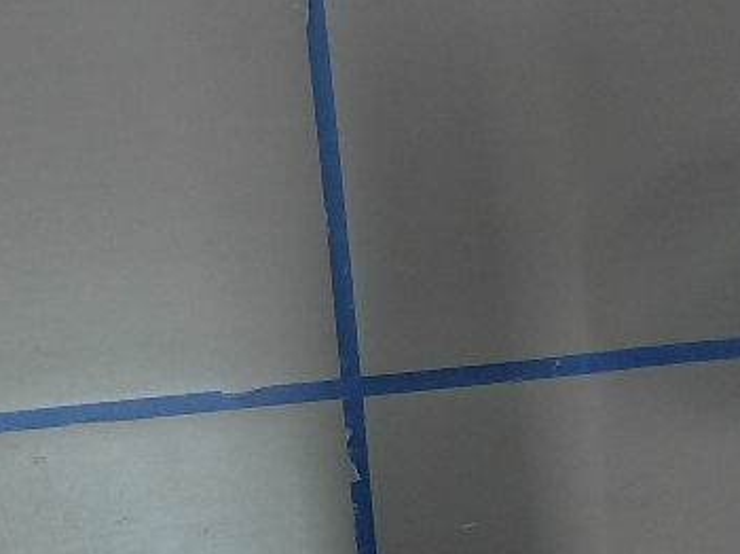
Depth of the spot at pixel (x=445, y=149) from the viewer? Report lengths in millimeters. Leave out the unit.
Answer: 483
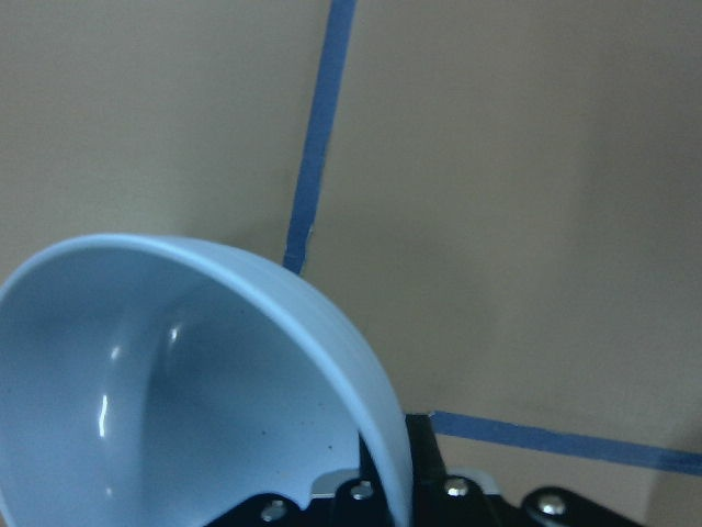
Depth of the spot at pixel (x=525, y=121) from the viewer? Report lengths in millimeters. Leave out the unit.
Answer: 201
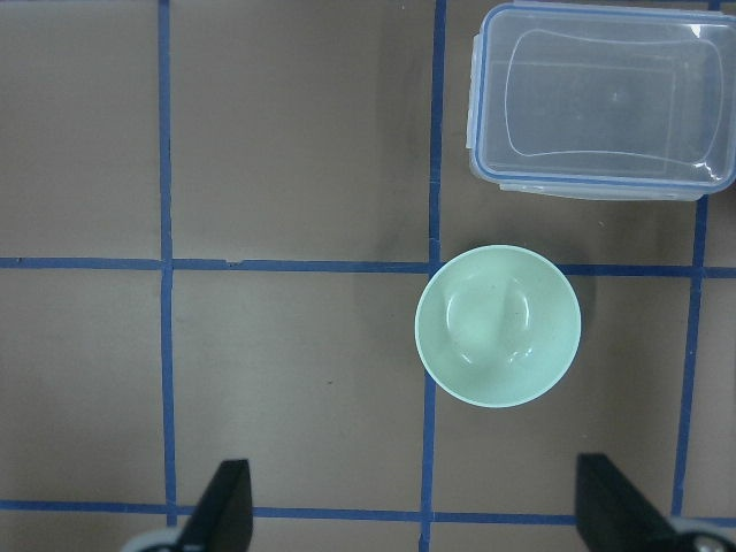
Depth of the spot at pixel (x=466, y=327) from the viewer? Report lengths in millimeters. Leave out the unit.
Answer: 481
